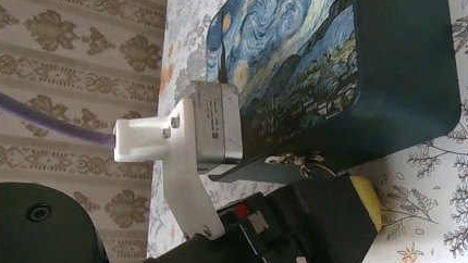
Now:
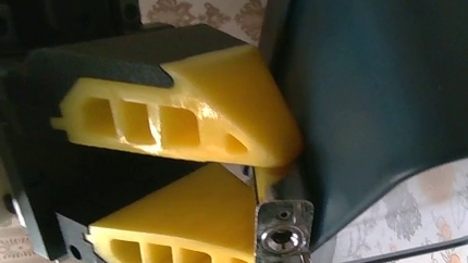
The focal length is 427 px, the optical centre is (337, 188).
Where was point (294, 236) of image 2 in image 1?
moved
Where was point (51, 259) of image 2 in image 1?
out of view
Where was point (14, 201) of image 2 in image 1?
out of view
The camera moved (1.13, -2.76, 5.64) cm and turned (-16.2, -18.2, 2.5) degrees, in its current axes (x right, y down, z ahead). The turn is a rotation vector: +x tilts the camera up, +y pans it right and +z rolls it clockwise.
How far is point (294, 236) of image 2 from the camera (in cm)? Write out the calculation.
Match in image 1: it moved, so can't triangulate
Estimated depth ≈ 11.2 cm
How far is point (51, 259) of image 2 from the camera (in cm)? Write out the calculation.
Match in image 1: out of view, so can't triangulate
Estimated depth ≈ 14.7 cm
